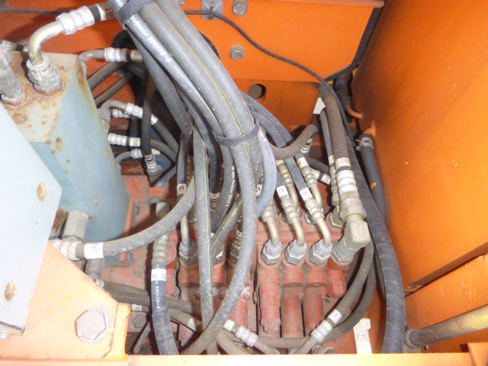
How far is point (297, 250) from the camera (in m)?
0.461
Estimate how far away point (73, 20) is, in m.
0.345
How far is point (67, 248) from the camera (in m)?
0.438
